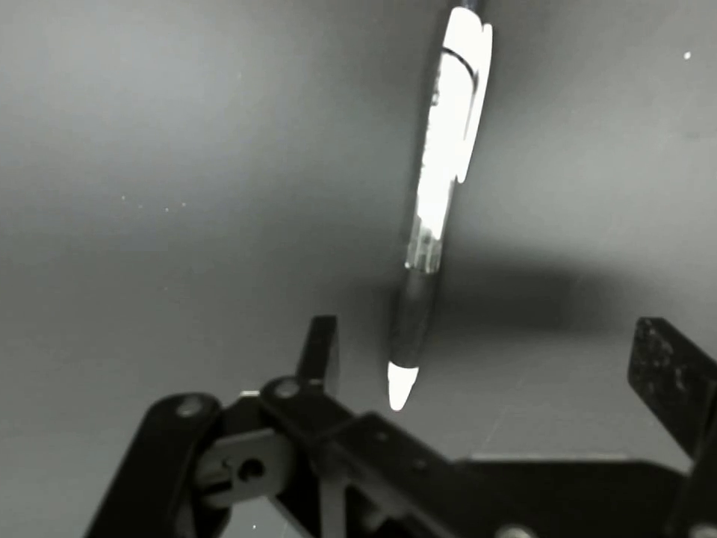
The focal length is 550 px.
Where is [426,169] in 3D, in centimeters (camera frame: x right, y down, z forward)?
(2.2, -3.2, 17.4)

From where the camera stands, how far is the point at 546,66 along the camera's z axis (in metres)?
0.164

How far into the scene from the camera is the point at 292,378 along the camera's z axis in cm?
12.0

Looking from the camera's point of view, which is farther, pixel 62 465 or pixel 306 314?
pixel 62 465

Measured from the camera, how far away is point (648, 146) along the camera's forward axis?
169 mm

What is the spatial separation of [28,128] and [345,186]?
4.13 inches

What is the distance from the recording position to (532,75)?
16.5 centimetres

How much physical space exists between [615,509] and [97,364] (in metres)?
0.191

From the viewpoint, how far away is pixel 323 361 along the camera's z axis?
0.129 m

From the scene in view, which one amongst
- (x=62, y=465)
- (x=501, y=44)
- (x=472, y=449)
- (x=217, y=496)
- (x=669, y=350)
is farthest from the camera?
(x=62, y=465)

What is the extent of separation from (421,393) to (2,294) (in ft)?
0.518

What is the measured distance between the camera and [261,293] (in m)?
0.198

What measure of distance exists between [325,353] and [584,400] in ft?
0.387

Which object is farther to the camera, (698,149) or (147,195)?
(147,195)

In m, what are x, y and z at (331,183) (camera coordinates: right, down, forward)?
(-0.009, -0.028, 0.182)

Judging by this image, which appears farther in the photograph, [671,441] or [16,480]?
[16,480]

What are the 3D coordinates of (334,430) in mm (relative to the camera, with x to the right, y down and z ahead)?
(-4, 28, 96)

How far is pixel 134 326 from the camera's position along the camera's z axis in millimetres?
207

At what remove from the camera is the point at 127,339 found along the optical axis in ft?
0.686

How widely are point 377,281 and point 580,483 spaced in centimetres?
11.2

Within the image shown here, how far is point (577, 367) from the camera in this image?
0.644 ft

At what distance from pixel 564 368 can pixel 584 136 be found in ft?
0.272

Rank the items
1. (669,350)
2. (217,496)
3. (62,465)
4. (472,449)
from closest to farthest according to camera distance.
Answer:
(217,496) → (669,350) → (472,449) → (62,465)
